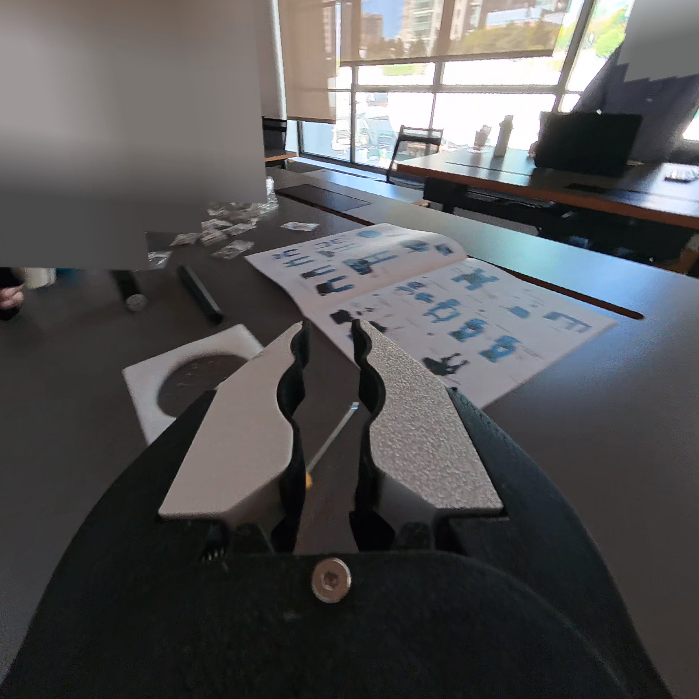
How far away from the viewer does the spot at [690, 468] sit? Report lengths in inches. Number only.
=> 9.4
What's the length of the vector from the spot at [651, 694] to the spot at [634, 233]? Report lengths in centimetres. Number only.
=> 136.8
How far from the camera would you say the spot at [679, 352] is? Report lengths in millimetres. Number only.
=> 340
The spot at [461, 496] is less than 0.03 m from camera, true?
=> no
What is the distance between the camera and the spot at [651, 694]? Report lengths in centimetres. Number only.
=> 4.4
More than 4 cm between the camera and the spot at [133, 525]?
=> yes
